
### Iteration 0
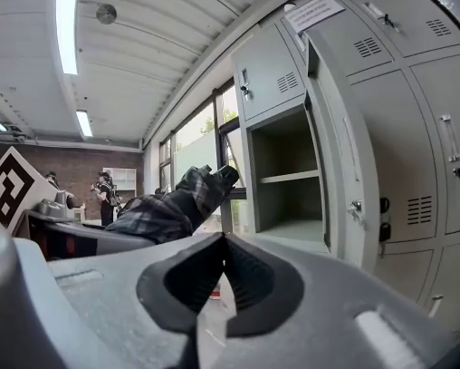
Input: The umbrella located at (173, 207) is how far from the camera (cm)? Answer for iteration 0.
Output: Estimated at 14.9 centimetres.
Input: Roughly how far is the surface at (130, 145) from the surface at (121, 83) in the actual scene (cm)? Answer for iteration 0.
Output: Close to 260.3 centimetres.

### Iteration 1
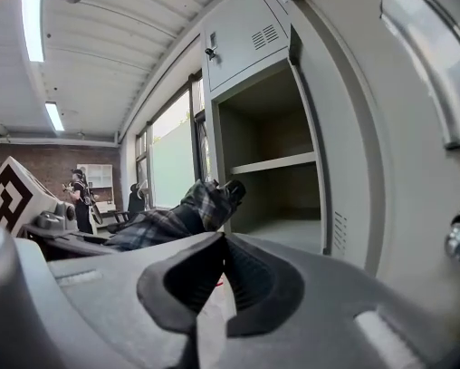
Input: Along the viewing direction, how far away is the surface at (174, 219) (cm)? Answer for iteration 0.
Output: It's 14.6 centimetres away.
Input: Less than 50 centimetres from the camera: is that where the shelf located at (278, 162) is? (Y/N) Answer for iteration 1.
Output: Y
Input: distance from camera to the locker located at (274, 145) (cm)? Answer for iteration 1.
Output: It's 65.6 centimetres away.
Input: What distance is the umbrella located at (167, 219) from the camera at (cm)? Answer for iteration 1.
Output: Roughly 14.0 centimetres.
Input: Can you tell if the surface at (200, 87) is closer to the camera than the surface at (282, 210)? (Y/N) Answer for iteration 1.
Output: N
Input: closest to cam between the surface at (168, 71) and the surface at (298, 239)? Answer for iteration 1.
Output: Pretty sure it's the surface at (298, 239).
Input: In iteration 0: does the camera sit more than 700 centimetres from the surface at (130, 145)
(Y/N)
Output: N
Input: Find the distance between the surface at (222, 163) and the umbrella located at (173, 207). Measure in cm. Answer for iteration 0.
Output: They're about 158.9 centimetres apart.
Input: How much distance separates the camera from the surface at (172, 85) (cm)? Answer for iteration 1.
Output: Estimated at 163.6 centimetres.
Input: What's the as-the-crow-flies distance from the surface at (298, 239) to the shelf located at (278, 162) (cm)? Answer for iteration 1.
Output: Somewhere around 21.1 centimetres.
